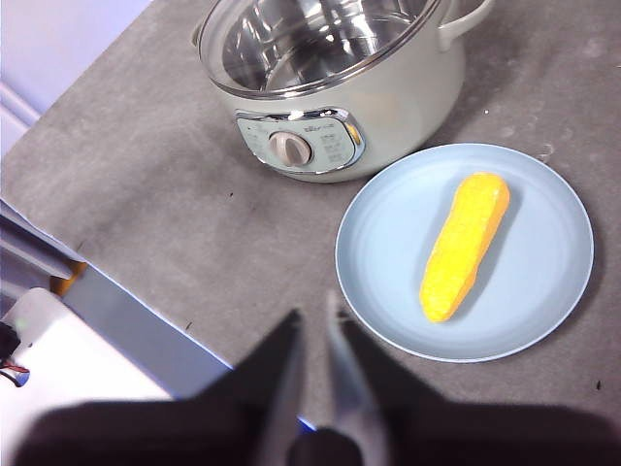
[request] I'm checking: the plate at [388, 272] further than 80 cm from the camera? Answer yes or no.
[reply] No.
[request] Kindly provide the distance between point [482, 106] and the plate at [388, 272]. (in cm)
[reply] 21 cm.
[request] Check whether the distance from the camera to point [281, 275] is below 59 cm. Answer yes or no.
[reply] Yes.
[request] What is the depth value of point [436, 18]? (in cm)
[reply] 35 cm.
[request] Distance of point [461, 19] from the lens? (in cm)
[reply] 35 cm.
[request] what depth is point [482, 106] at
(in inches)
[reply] 18 in.
